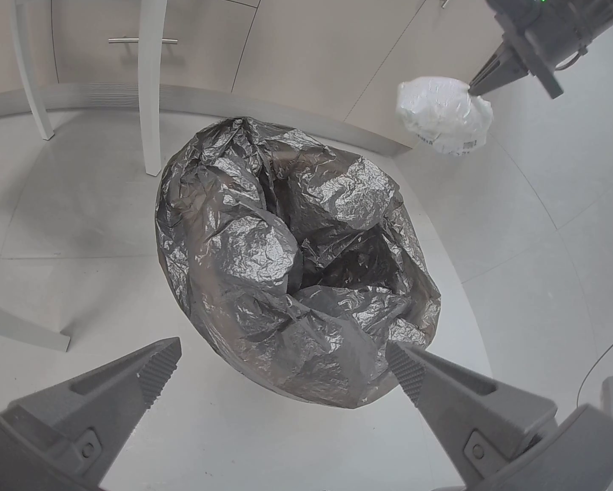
deeper of the surface at (76, 259) and the surface at (265, 56): The surface at (265, 56)
d(the surface at (98, 118), the surface at (322, 117)): 691 mm
proximity winner the surface at (383, 251) vs the surface at (322, 117): The surface at (383, 251)
depth to the surface at (98, 118): 376 mm
camera-to-surface at (229, 35) distance: 345 mm
the surface at (334, 85) depth: 547 mm
